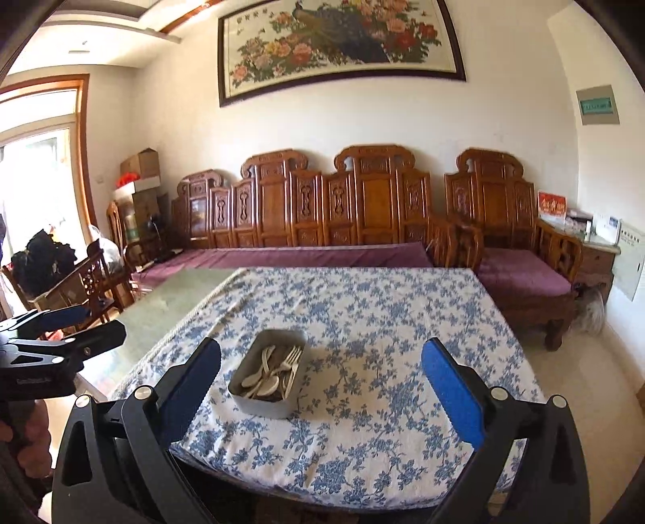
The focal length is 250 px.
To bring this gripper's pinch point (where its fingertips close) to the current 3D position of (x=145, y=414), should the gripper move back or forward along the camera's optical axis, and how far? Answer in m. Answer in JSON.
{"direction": "back", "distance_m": 0.073}

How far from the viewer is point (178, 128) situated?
1.678 m

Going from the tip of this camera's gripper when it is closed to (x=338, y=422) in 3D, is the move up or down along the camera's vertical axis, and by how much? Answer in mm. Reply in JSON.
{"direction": "down", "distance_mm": 228}

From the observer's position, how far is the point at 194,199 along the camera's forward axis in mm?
1853

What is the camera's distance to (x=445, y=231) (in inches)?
39.21

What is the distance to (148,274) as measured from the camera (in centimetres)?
145.4

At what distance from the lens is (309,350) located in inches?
22.21

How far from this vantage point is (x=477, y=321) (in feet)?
1.891

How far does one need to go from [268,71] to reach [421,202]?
1444 mm

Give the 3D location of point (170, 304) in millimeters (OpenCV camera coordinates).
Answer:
(-578, 126, 827)

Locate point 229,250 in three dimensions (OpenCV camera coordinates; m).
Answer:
(-0.682, -0.164, 1.759)

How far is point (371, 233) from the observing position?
1.547 meters

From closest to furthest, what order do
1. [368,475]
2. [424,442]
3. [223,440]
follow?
[368,475] → [424,442] → [223,440]

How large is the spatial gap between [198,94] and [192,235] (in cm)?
126.2

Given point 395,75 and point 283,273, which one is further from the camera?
point 395,75

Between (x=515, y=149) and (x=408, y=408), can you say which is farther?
(x=515, y=149)

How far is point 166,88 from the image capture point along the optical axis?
5.011ft

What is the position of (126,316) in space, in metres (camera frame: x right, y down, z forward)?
(-0.774, 0.176, 0.757)

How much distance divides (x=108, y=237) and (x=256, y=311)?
6.287ft

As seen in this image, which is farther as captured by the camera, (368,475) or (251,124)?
(251,124)

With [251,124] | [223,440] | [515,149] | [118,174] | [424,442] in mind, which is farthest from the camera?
[118,174]

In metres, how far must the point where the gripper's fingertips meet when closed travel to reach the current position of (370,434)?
0.332

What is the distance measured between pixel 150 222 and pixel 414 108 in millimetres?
2162

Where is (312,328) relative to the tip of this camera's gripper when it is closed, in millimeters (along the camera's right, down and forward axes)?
(-23, 113, 521)

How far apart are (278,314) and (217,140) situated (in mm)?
1661

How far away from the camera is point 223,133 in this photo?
5.343 ft

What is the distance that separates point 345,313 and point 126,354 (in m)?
0.687
